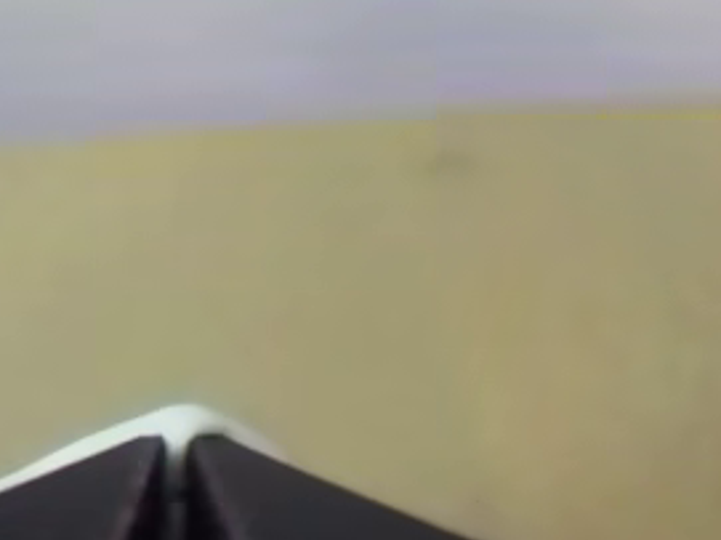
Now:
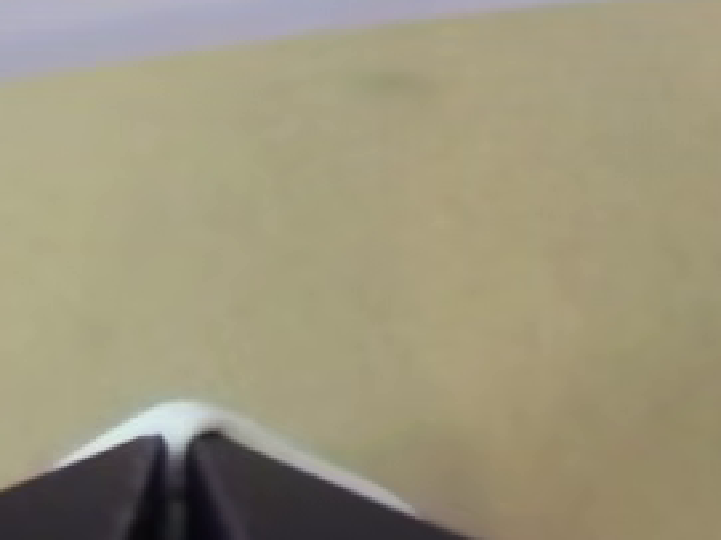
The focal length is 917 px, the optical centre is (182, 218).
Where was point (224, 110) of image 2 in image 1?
[292, 178]
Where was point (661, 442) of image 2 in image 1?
[664, 493]
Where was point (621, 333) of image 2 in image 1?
[635, 396]
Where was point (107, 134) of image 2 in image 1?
[184, 191]
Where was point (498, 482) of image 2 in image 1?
[516, 519]
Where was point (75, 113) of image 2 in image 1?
[155, 169]
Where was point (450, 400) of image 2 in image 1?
[478, 444]
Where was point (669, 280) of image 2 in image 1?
[681, 352]
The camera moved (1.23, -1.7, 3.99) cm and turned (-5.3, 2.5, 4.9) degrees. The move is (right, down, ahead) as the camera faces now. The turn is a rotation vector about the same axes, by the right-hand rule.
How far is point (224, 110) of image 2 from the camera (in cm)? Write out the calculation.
Match in image 1: (292, 178)
Lens distortion: small
Corrected for the turn = (292, 178) rotated by (5.3, -2.5, -4.9) degrees = (245, 85)
Disparity in y = 85 - 110 = -25 px
Pixels from centre = 85 - 218 = -133 px
Depth = (focal length * move down - pixels from centre * move ahead) / disparity = (917 * (-1.7) - (-133) * 3.99) / (-25) = (-1558.9 - (-530.67)) / (-25) = -1028.23 / (-25) = 41.1 cm
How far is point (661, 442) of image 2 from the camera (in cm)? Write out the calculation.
Match in image 1: (664, 493)
Lens distortion: too large to triangulate
Depth ~ 28.0 cm
